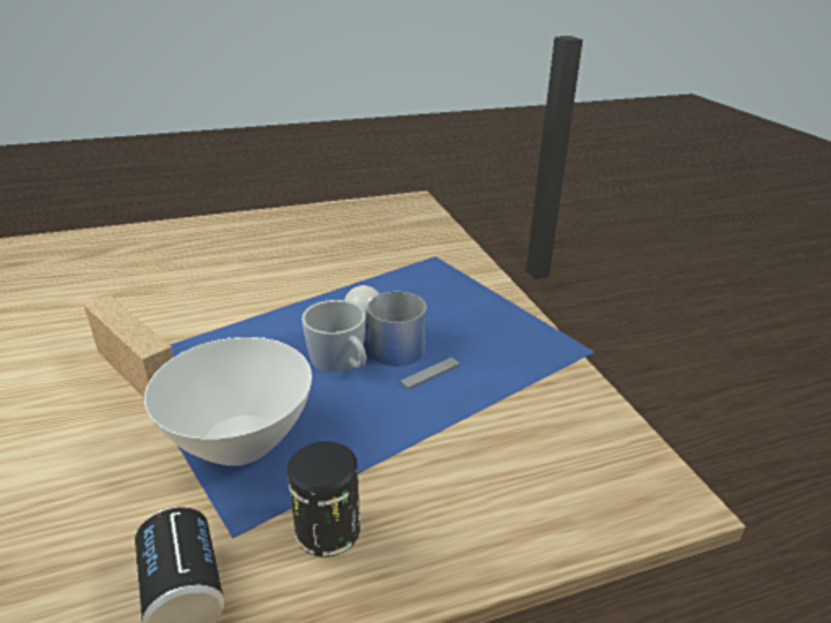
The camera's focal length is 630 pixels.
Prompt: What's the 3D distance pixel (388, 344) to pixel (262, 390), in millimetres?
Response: about 203 millimetres

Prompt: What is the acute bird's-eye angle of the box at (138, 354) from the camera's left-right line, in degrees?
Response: about 44°

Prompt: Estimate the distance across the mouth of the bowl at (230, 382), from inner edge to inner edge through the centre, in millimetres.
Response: about 200 millimetres

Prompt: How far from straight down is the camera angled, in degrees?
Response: about 58°

